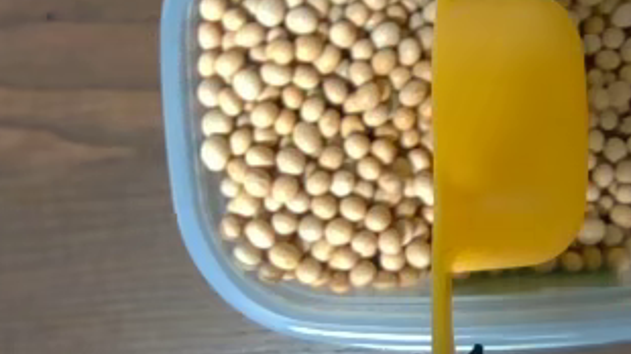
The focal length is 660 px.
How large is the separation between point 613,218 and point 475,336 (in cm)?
5.1

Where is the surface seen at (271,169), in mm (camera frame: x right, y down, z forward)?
(-10, -2, 167)

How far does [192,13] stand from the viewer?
0.558 ft

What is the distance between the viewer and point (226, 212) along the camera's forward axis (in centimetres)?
17.1

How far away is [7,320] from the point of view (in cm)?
27.3

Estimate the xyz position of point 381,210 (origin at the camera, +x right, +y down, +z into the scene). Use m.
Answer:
(0.017, 0.008, 0.164)

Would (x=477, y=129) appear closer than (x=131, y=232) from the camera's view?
Yes

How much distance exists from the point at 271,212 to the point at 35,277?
139 mm

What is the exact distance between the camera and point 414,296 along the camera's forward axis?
0.17 meters

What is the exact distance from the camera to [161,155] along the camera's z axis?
0.25 m

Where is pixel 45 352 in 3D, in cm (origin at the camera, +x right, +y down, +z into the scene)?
(-10.0, 6.7, 26.9)

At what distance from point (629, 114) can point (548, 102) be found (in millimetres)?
56

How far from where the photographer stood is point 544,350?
0.708 ft

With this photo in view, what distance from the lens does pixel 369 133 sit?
16.9cm

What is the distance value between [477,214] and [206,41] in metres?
0.08

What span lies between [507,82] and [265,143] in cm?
6.5

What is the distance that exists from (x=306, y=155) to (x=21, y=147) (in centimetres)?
14.6

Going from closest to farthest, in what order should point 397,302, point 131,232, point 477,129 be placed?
point 477,129 → point 397,302 → point 131,232

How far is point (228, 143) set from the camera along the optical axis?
169 millimetres

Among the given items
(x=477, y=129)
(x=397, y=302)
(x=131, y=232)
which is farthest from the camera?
(x=131, y=232)

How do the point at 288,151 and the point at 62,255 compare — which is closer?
the point at 288,151

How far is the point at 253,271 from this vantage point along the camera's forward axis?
6.68 inches

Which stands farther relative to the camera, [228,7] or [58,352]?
[58,352]
